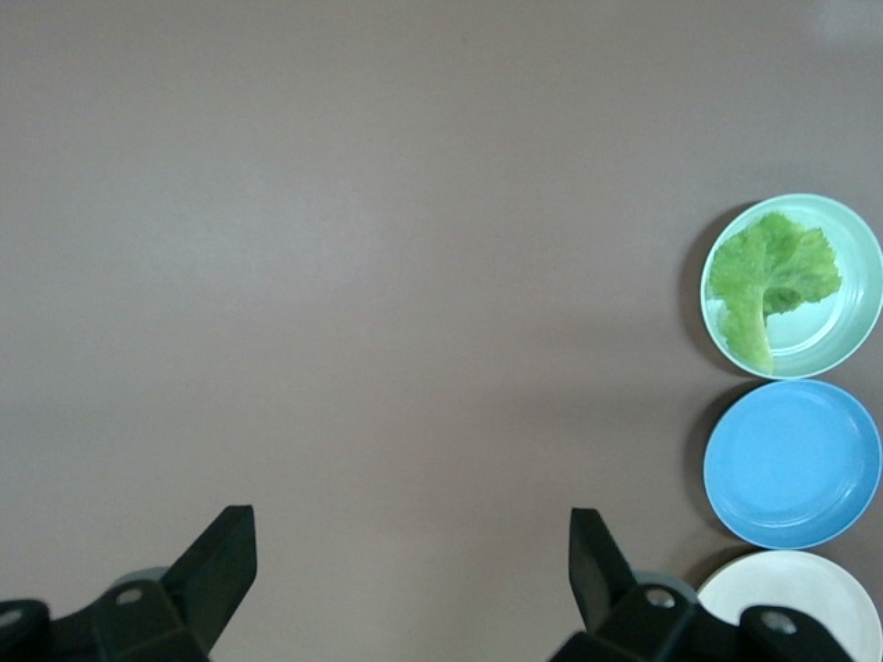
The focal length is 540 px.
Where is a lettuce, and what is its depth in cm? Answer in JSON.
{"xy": [774, 268], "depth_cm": 57.3}
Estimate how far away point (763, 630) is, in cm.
9.5
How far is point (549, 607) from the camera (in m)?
0.640
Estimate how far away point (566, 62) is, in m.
0.568
